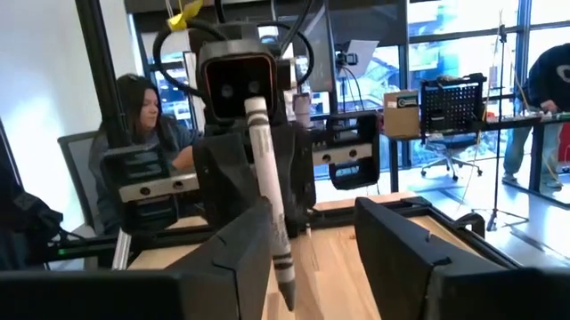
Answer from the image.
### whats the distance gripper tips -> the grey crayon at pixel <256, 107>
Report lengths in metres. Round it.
0.05 m

